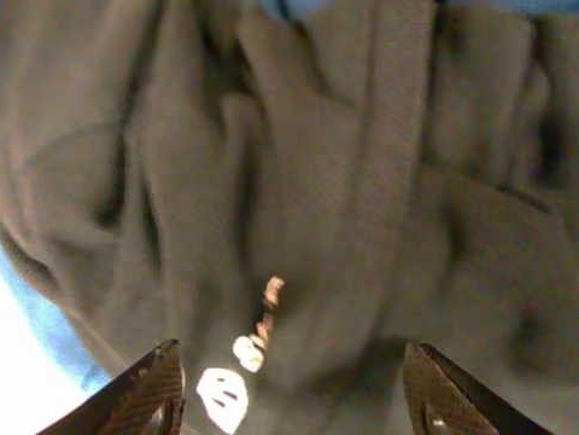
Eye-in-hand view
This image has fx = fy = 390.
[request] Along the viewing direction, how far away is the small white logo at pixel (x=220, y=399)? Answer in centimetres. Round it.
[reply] 12 centimetres.
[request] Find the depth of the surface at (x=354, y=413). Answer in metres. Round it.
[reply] Its depth is about 0.11 metres.
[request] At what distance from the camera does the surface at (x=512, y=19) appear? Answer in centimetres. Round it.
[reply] 10 centimetres, roughly.
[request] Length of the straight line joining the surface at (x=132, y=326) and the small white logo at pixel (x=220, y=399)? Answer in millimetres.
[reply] roughly 36 millimetres
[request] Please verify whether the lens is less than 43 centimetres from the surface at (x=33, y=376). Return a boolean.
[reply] true
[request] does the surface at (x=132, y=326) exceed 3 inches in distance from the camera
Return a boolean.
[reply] true
